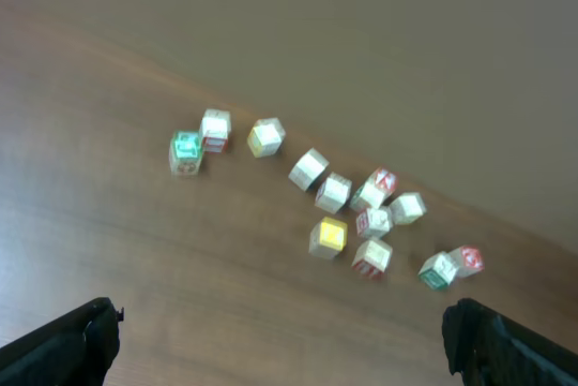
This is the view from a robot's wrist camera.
How far are the gripper fingertips from the baseball cube @ <329, 232>? Use cm. Return JSON.
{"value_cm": 30.4}

